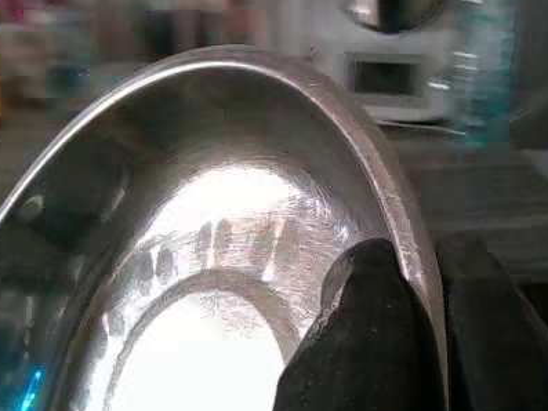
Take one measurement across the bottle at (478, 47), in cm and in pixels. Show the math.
True span: about 6.5 cm
Edges: (456, 46), (513, 49)
Span in the image = sqrt((513 - 456)^2 + (49 - 46)^2) = 57 px
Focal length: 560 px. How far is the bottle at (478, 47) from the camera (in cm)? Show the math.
Distance = focal length * true span / span in the image = 560 * 6.5 / 57 = 63.9 cm
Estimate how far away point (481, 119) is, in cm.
68.0
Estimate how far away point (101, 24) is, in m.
0.892
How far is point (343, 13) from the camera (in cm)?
79.7
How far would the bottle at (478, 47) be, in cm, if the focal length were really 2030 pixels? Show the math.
Distance = focal length * true span / span in the image = 2030 * 6.5 / 57 = 231.5 cm
